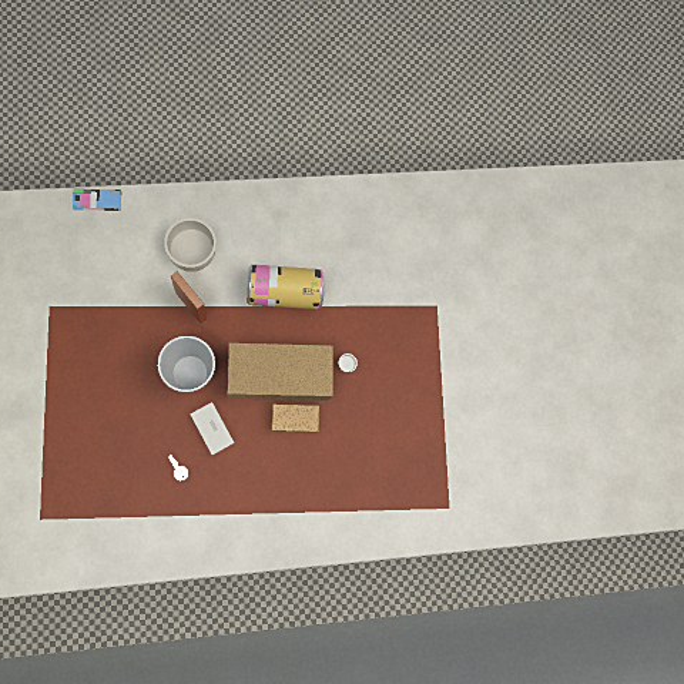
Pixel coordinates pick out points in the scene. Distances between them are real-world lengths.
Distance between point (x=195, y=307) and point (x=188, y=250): 6.3 in
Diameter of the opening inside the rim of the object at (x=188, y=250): 3.0 in
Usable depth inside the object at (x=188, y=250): 1.4 in
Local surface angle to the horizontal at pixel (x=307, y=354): 0°
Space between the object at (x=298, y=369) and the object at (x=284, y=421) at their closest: 0.4 in
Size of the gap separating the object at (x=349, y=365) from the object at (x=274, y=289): 3.3 in
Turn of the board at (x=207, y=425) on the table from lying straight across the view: 60°
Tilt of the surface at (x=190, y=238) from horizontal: 1°
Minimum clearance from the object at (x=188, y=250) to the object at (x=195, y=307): 1.1 in
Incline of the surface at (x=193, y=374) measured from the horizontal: 0°
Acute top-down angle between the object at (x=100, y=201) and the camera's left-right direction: 2°
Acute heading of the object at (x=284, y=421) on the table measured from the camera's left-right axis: 1°
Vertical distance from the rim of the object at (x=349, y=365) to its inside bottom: 0.4 in
